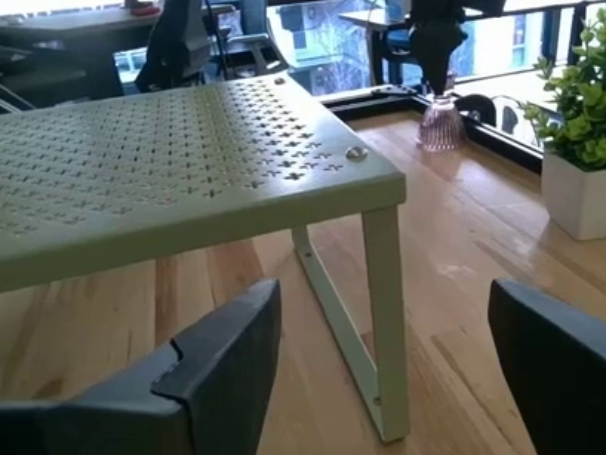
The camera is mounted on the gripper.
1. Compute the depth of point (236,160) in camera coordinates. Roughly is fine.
Roughly 21 cm.
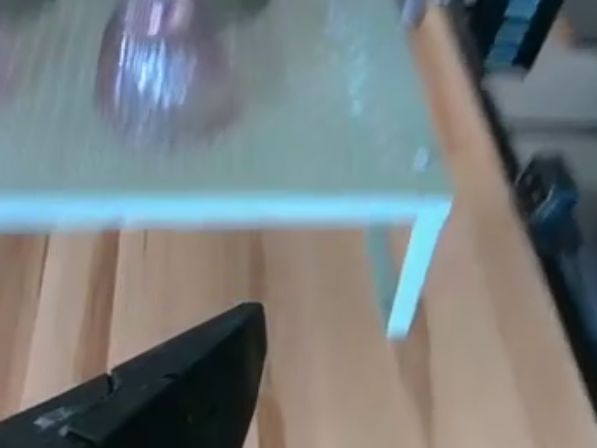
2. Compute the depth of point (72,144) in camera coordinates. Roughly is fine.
Roughly 28 cm.
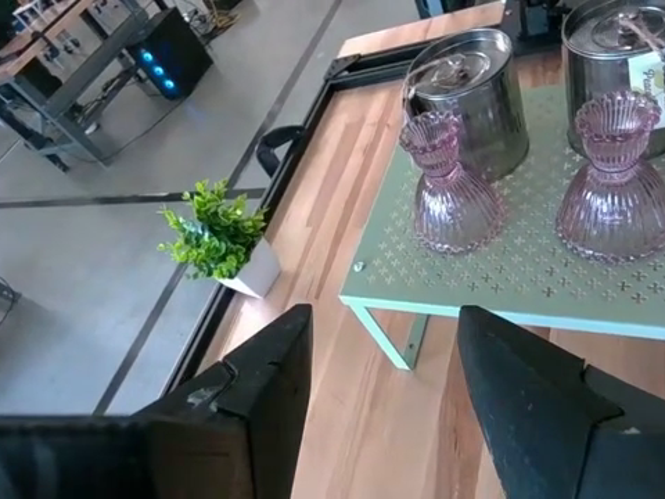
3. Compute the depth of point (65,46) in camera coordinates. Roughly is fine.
Roughly 315 cm.
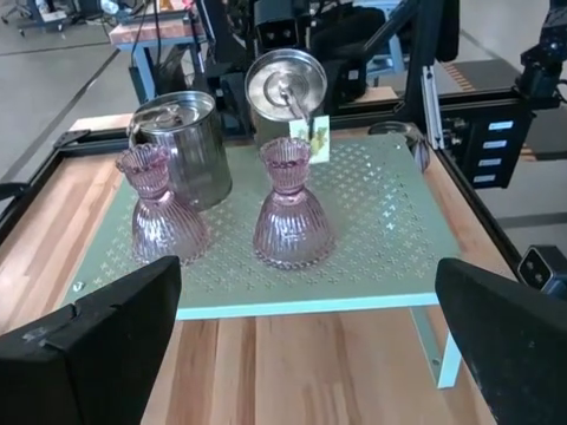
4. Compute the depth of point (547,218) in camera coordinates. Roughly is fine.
Roughly 178 cm.
